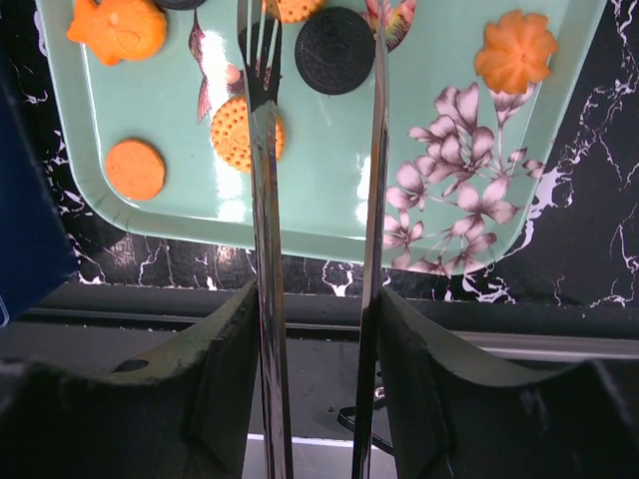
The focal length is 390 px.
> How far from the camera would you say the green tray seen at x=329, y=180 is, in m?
about 0.267 metres
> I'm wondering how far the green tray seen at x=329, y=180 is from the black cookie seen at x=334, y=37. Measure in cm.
about 8.8 centimetres
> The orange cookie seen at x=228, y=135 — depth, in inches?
about 9.8 inches
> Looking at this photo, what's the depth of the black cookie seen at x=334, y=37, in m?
about 0.217 metres
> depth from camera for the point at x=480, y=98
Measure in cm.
about 23.5 centimetres
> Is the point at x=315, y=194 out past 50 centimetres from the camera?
nope
